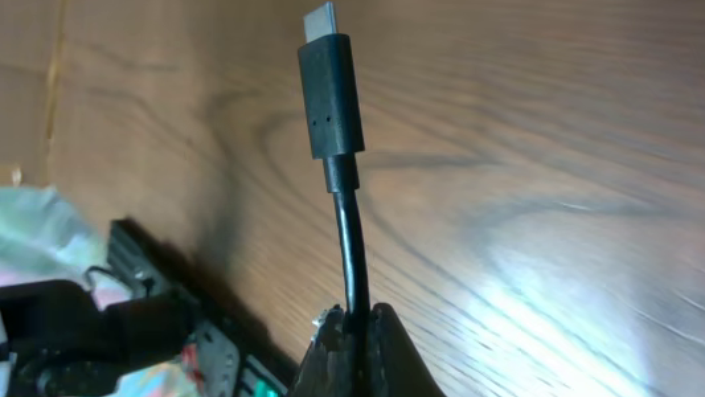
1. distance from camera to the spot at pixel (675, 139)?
18.5 centimetres
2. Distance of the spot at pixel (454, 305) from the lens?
25.4 centimetres
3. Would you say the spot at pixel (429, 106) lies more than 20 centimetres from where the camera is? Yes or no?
yes
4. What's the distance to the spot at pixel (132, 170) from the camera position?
53.2 centimetres
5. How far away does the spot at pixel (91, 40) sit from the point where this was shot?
61.4 centimetres
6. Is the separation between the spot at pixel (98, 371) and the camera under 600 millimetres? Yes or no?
yes
